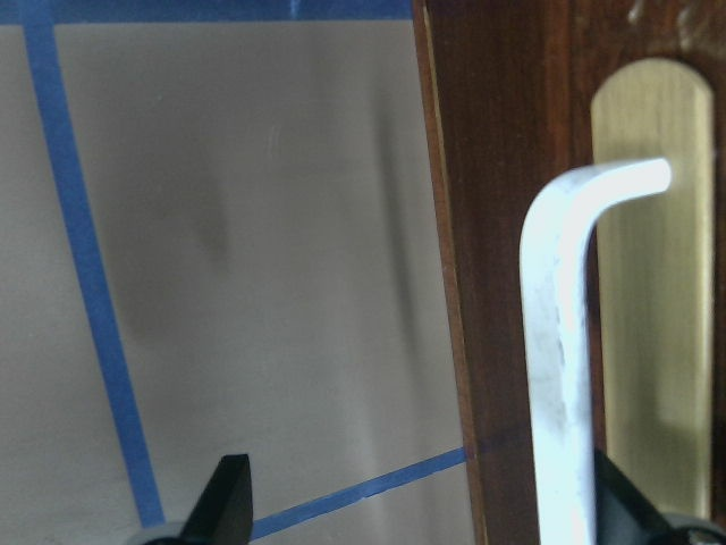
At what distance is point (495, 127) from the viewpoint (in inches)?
8.41

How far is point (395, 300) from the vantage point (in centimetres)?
27.2

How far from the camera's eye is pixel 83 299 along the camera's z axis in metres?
0.216

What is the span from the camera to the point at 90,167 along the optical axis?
21.0 centimetres

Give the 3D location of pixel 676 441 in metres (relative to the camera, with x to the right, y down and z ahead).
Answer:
(0.080, 0.043, 0.135)

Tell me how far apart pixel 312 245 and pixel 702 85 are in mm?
168

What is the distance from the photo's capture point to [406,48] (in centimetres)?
25.4

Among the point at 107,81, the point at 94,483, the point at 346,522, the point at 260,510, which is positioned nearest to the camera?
the point at 107,81

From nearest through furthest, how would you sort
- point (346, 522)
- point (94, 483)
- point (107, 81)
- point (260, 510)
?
point (107, 81), point (94, 483), point (260, 510), point (346, 522)

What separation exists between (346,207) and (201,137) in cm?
7.3

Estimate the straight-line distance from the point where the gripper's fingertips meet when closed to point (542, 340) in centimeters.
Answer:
6.0

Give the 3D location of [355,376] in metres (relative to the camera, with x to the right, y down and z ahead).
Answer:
(-0.005, 0.052, 0.270)

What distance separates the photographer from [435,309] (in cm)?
28.3

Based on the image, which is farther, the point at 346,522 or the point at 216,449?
the point at 346,522

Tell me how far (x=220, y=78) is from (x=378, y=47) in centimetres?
7.6

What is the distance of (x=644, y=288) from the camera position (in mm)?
136

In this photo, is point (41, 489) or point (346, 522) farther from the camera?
point (346, 522)

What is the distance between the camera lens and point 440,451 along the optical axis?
298 mm

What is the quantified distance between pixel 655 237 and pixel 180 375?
7.68 inches

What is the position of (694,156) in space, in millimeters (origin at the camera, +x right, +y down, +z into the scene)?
(78, -28, 124)

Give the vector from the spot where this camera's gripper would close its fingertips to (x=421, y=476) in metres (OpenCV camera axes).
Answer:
(0.019, 0.056, 0.136)

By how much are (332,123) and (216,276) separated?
0.089m

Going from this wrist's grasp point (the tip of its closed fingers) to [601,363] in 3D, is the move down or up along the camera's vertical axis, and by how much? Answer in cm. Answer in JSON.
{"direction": "up", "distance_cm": 3.1}

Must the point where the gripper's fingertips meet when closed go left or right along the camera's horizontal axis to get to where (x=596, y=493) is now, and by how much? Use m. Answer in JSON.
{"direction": "right", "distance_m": 0.044}

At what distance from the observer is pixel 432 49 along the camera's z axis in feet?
0.796

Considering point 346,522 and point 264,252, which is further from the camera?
point 346,522

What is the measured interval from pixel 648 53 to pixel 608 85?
1.4cm
